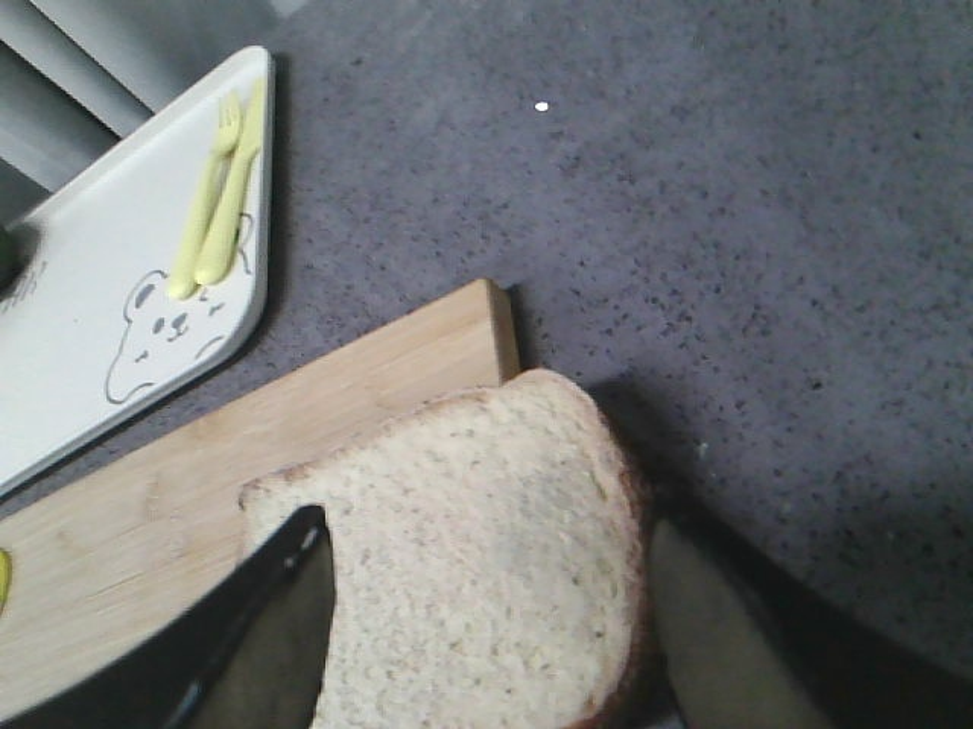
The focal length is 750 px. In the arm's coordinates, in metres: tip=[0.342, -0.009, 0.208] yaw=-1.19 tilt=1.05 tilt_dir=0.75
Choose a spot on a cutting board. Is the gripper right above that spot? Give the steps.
Cutting board: pixel (119, 550)
Where the gripper would land: (716, 661)
Error right in the image ≈ -0.239 m
Error up in the image ≈ 0.069 m
Image right, in the arm's axes = (cos(yaw), sin(yaw)) = (cos(-1.19), sin(-1.19)) = (0.372, -0.928)
Image up, in the arm's axes = (-sin(yaw), cos(yaw)) = (0.928, 0.372)
Move = error right × image right + error up × image up = -0.239 × (0.372, -0.928) + 0.069 × (0.928, 0.372) = (-0.025, 0.247) m
Goal = tip + move = (0.342, -0.009) + (-0.025, 0.247) = (0.317, 0.238) m
Length of the move = √((-0.025)² + 0.247²) = 0.248 m
Lined up (within 0.02 m)? 0.248 ≥ 0.02, so no
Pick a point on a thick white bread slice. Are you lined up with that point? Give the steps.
Thick white bread slice: pixel (484, 520)
Where the gripper would land: (716, 661)
Error right in the image ≈ -0.047 m
Error up in the image ≈ 0.036 m
Image right, in the arm's axes = (cos(yaw), sin(yaw)) = (cos(-1.19), sin(-1.19)) = (0.372, -0.928)
Image up, in the arm's axes = (-sin(yaw), cos(yaw)) = (0.928, 0.372)
Move = error right × image right + error up × image up = -0.047 × (0.372, -0.928) + 0.036 × (0.928, 0.372) = (0.016, 0.057) m
Goal = tip + move = (0.342, -0.009) + (0.016, 0.057) = (0.358, 0.048) m
Length of the move = √(0.016² + 0.057²) = 0.059 m
Lined up (within 0.02 m)? 0.059 ≥ 0.02, so no
